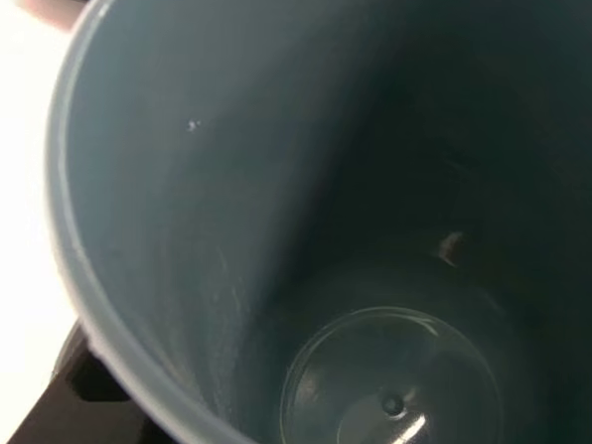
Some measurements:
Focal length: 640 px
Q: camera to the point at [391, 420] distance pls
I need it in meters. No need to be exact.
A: 0.15 metres
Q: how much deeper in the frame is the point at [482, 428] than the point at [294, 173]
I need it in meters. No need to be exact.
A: 0.02 metres
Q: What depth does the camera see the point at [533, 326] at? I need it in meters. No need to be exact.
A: 0.14 metres
